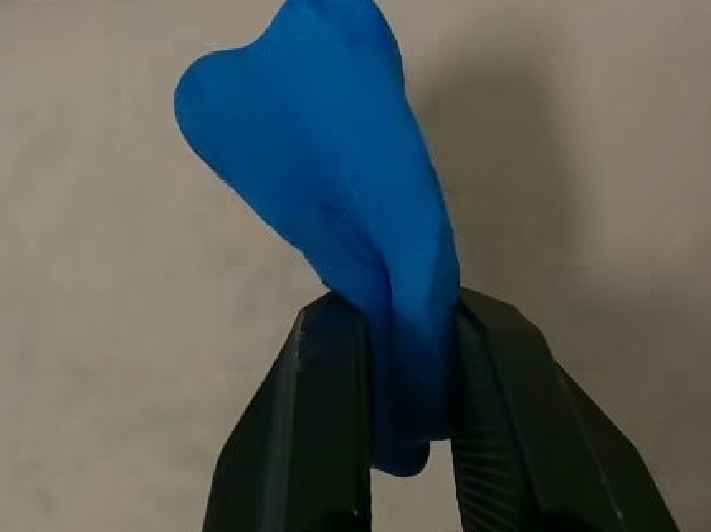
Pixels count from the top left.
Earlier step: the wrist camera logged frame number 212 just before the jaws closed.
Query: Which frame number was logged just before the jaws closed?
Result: Frame 212
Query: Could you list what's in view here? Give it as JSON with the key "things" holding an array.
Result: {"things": ["soft-looking blue object", "black gripper jaws", "plain beige surface"]}
Query: What's the range from the camera to the spot at pixel (323, 189)? Answer in centimeters.
Result: 9.1 cm
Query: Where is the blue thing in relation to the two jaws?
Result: The blue thing is pinched between the two black jaws.
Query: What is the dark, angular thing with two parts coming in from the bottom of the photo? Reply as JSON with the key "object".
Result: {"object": "gripper jaws"}
